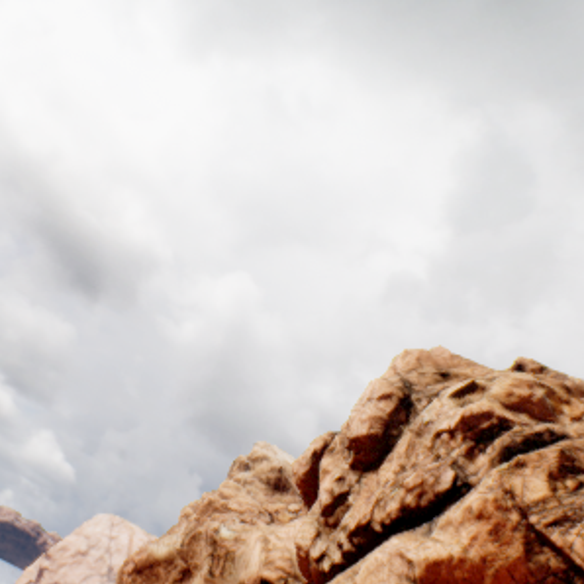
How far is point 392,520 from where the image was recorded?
76.6 feet

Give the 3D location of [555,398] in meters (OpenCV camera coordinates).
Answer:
(10.56, 4.43, 27.40)

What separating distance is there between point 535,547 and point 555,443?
15.0 feet

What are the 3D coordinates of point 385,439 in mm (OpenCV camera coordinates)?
(3528, 6011, 26086)

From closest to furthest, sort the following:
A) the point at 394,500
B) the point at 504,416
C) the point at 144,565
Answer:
the point at 394,500 → the point at 504,416 → the point at 144,565

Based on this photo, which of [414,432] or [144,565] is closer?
[414,432]

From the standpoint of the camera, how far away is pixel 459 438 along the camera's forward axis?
80.2ft

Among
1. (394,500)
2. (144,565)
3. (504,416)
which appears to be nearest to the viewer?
(394,500)

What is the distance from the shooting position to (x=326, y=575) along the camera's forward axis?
2509cm

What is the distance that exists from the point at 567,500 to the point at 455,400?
519cm

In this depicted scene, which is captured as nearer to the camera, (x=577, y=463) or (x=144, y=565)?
(x=577, y=463)

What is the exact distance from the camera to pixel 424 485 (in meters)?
23.3

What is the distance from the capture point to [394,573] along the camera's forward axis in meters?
20.9

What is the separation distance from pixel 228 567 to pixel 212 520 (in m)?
3.59

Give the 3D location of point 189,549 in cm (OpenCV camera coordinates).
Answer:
(-602, 1459, 3541)

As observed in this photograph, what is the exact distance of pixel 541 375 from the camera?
31.4 m

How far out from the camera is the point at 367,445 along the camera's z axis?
25.9 meters

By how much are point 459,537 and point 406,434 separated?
529 centimetres

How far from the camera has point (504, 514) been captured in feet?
70.9

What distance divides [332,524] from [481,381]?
27.4ft

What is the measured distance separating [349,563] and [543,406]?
9.92 meters

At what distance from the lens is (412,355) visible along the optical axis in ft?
103
